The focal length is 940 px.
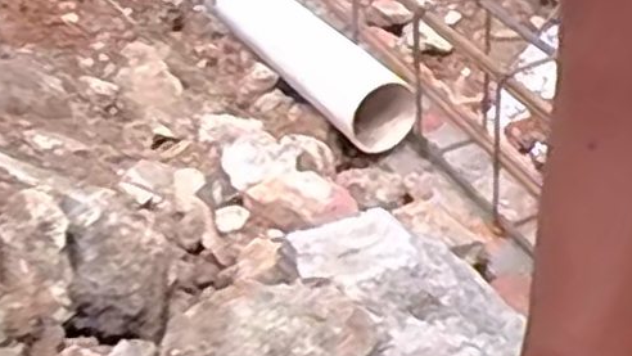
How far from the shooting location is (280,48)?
117.7 cm

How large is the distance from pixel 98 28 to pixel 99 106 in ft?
0.506

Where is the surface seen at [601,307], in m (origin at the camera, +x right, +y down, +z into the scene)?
(0.083, 0.038, 0.272)

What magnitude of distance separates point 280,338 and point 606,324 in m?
0.360

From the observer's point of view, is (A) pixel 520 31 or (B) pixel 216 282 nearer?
(B) pixel 216 282

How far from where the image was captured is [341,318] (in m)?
0.629

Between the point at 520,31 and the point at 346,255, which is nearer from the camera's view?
the point at 346,255

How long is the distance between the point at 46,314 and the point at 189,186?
38.0 centimetres

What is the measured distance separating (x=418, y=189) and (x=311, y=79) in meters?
0.218

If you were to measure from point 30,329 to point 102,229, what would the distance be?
0.098 m

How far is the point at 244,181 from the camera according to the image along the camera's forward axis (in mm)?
969

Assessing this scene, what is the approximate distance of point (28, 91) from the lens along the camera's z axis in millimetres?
1002

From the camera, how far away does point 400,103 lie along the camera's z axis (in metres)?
1.044

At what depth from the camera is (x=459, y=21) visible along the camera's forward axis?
1.335 meters

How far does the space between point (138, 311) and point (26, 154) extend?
0.342 metres

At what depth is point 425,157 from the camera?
1065 mm

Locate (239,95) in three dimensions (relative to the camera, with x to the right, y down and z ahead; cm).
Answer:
(-9.1, -10.0, 113.3)

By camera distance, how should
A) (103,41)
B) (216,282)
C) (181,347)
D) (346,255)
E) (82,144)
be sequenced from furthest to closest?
1. (103,41)
2. (82,144)
3. (216,282)
4. (346,255)
5. (181,347)

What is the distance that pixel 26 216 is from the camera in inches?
23.84

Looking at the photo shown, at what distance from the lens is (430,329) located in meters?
0.685

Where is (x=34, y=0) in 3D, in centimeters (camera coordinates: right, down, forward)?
(-34.6, -21.9, 116.6)

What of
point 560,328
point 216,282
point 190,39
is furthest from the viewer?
point 190,39
